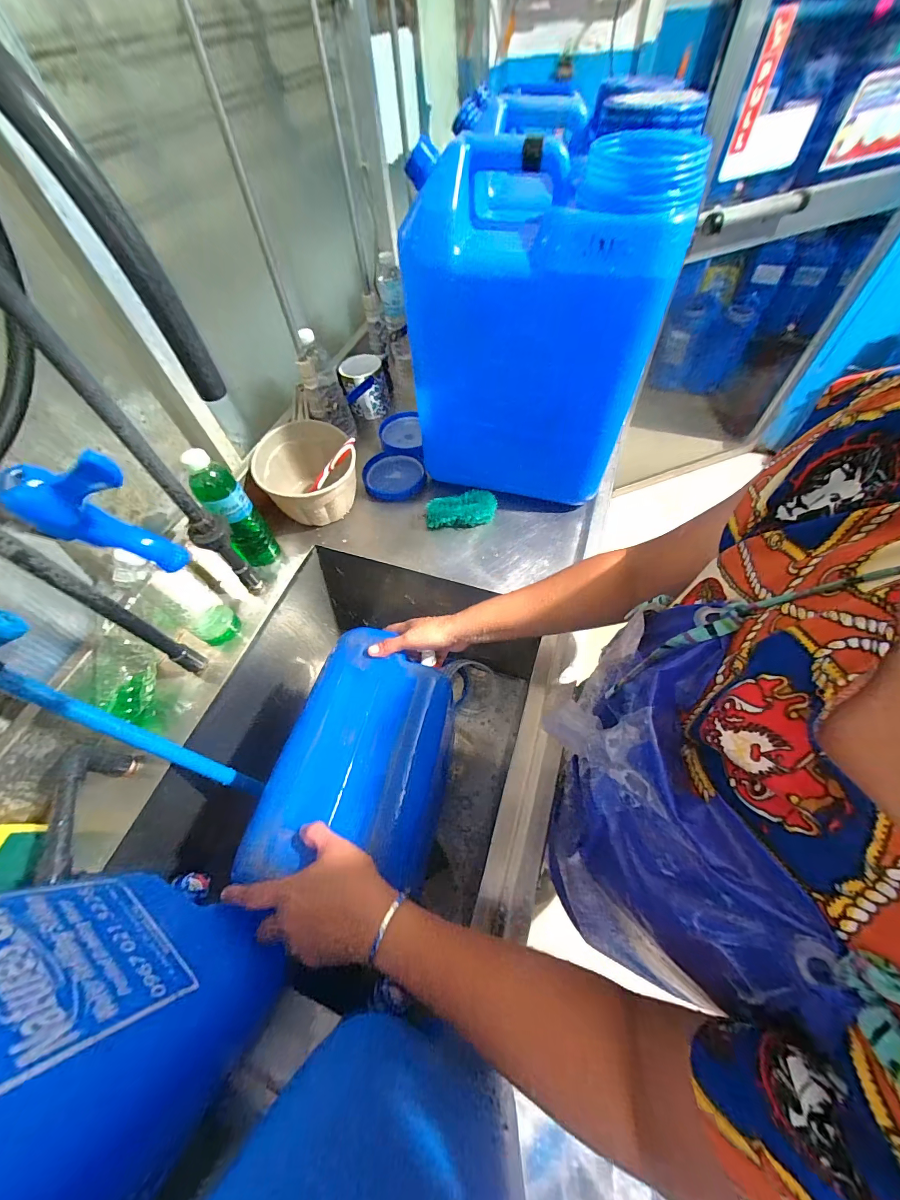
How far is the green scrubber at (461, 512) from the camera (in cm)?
68.4
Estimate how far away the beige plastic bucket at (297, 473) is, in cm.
69.3
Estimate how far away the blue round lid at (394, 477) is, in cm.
75.6
